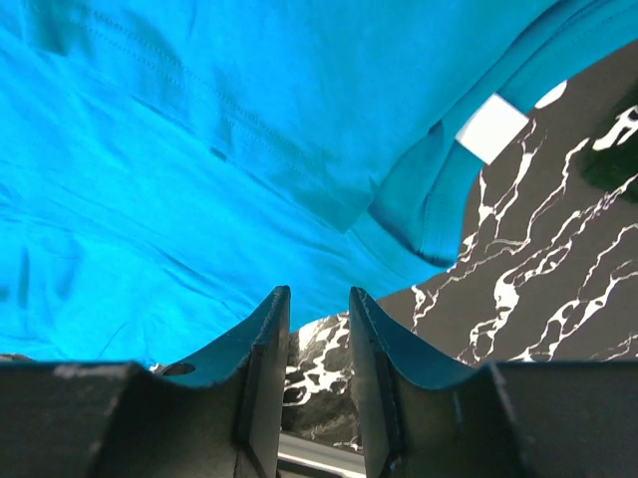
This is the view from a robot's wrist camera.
(1) Distance between the white label at 491,128 and the surface at 317,177 please
Solution: about 3.5 inches
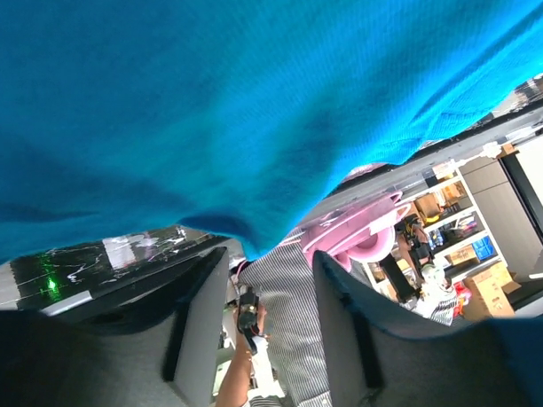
(2) Distance between the surface at 6,374 and the teal cloth at 212,111 please
Solution: about 1.6 inches
